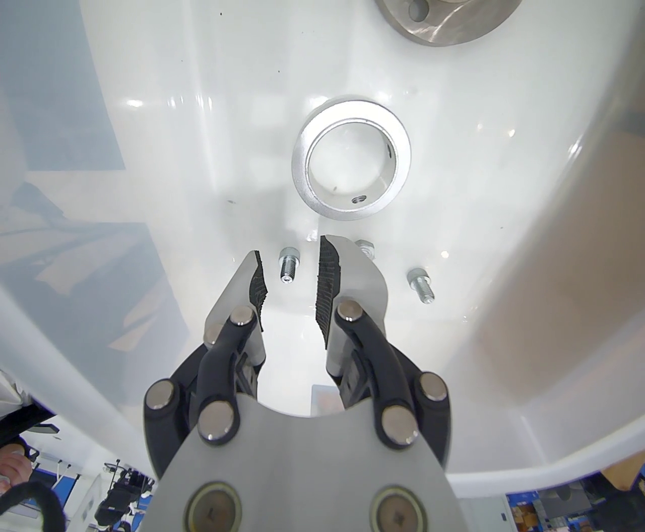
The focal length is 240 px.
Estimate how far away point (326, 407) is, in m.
0.129
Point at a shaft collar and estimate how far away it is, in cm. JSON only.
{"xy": [350, 158], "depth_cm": 11.2}
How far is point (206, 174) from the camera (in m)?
0.120
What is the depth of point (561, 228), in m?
0.112
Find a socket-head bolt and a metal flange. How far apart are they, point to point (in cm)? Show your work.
Socket-head bolt: at (286, 264), depth ≈ 14.2 cm
Metal flange: at (443, 19), depth ≈ 7.3 cm
Difference across the image ≈ 10.2 cm
Depth difference = 14.2 - 7.3 = 6.9 cm
Distance = sqrt(difference across the image^2 + depth difference^2) = sqrt(10.2^2 + 6.9^2) = 12.3 cm
